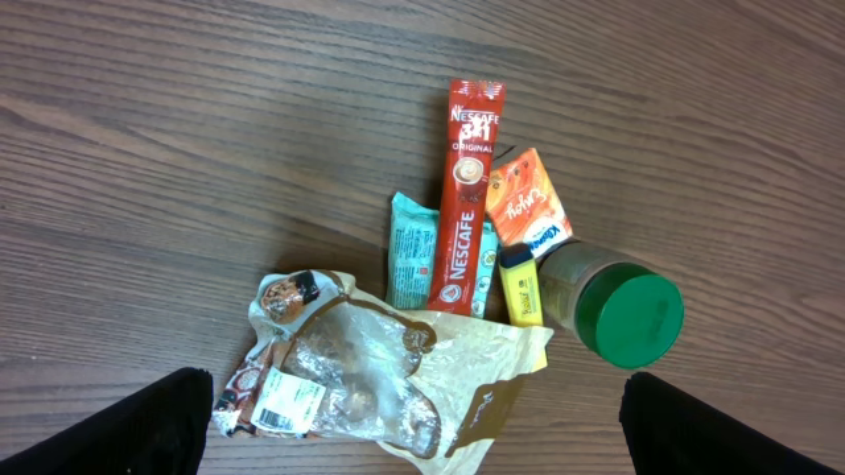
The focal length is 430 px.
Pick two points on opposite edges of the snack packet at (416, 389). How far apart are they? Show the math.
Real size ≈ 19.9 cm
Edges: (255, 346), (506, 414)
Size in pixels = √((506 - 255)² + (414 - 346)²) = 260 px
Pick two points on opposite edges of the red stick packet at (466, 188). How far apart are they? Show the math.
Real size ≈ 15.0 cm
Edges: (454, 313), (478, 82)
Size in pixels = √((478 - 454)² + (313 - 82)²) = 232 px
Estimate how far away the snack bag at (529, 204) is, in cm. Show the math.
Real size ≈ 4.8 cm
Edges: (494, 222), (555, 192)
Size in pixels = √((555 - 494)² + (222 - 192)²) = 68 px
Distance = focal length × real size / size in pixels = 430 × 4.8 / 68 = 30.4 cm
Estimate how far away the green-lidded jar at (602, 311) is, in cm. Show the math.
Real size ≈ 6.3 cm
Edges: (584, 343), (634, 260)
Size in pixels = √((634 - 584)² + (343 - 260)²) = 97 px
Distance = focal length × real size / size in pixels = 430 × 6.3 / 97 = 27.9 cm
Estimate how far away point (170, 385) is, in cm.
8.1
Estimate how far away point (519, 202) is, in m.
0.297
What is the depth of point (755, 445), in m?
0.061
